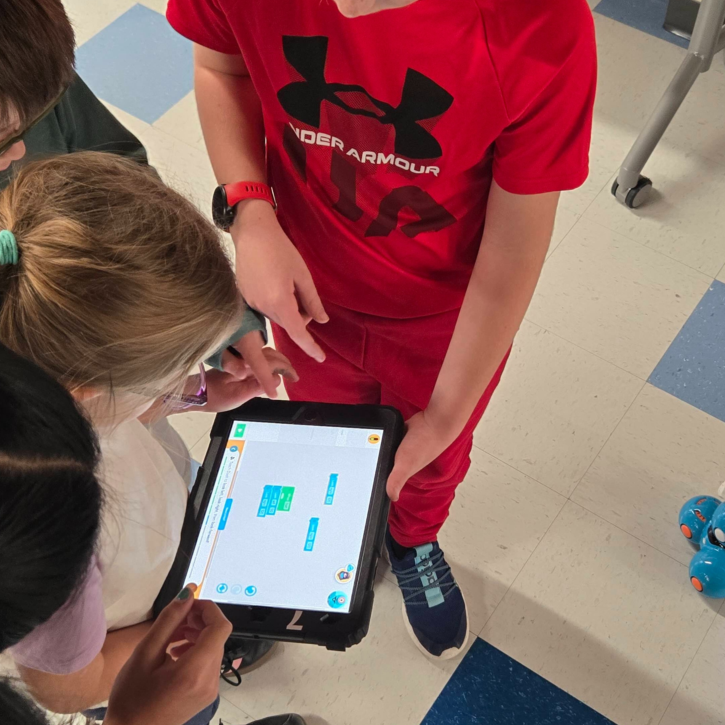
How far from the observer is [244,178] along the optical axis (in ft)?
3.68

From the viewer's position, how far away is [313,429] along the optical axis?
47.6 inches

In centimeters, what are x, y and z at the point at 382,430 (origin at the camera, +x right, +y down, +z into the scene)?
(3, 9, 120)

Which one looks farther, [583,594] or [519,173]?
[583,594]

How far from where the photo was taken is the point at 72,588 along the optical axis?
26.2 inches

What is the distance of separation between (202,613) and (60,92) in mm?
584

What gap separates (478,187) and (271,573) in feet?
1.76

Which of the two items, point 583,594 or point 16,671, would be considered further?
point 583,594

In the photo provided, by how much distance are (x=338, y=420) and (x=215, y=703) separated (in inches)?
20.3

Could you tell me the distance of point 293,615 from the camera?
1.10 m

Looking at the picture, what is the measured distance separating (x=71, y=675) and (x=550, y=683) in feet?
3.13

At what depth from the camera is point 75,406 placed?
67cm

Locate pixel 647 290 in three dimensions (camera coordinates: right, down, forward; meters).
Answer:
(0.61, -0.15, 1.96)

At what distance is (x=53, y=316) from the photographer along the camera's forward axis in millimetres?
796

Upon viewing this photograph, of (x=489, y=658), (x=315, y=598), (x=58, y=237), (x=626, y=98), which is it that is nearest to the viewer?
(x=58, y=237)

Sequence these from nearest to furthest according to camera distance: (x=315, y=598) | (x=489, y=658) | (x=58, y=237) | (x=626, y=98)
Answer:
(x=58, y=237), (x=315, y=598), (x=489, y=658), (x=626, y=98)

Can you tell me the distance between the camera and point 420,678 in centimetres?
157

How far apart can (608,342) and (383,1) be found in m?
1.28

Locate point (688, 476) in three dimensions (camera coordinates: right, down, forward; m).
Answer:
(0.62, 0.22, 1.73)

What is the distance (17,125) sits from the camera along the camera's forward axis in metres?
0.86

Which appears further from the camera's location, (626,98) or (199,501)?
(626,98)

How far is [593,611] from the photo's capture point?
161 centimetres

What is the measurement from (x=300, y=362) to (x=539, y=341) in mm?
741
